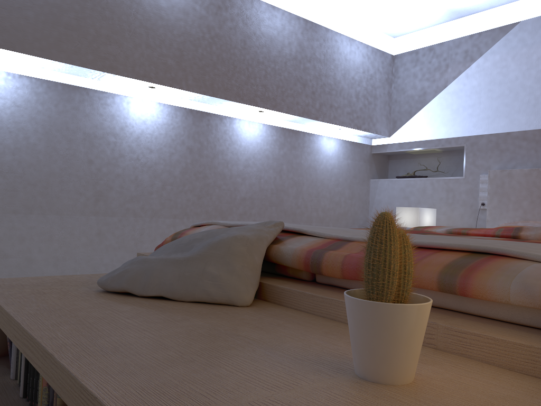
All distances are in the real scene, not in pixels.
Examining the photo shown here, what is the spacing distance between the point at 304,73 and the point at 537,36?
185 centimetres

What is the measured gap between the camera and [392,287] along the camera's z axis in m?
0.75

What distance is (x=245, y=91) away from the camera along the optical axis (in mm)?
3566

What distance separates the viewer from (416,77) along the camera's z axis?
14.8 feet

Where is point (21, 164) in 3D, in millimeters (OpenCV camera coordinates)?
(-1486, -232, 2795)

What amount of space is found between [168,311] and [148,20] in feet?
8.00

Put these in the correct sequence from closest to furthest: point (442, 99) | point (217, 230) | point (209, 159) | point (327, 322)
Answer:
point (327, 322) < point (217, 230) < point (209, 159) < point (442, 99)

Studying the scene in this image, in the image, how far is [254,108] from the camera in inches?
145

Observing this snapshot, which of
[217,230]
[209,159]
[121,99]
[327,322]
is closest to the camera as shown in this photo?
[327,322]

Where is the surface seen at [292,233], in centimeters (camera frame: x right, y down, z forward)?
(8, 11, 165)

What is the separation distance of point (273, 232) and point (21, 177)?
1987mm

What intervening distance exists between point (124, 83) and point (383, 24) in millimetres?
2573

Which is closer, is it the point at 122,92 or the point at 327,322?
the point at 327,322

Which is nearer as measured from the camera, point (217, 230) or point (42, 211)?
point (217, 230)

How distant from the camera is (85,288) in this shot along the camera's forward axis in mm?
1432

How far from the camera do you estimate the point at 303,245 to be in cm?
144

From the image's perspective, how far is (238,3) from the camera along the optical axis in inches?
138

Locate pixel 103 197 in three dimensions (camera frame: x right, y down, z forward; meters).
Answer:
(-1.11, -0.04, 3.11)

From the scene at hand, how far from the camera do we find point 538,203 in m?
3.53

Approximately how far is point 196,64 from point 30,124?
1.15 m

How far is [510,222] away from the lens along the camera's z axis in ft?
12.1

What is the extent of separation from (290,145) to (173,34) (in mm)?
1439

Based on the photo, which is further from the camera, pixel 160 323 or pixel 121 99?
pixel 121 99
